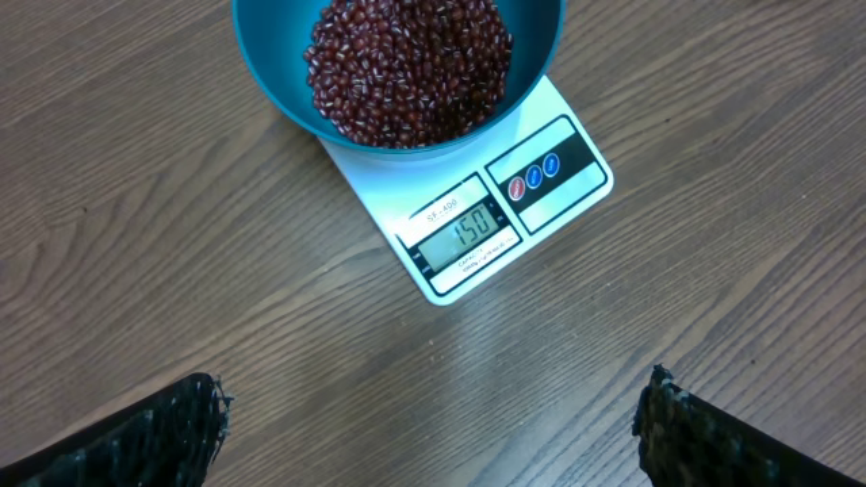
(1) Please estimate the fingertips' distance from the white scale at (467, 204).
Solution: 8 in
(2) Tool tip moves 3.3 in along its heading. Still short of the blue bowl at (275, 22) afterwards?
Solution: yes
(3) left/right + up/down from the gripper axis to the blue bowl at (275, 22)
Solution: 4 in left, then 3 in up
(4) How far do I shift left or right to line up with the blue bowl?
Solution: 4 in left
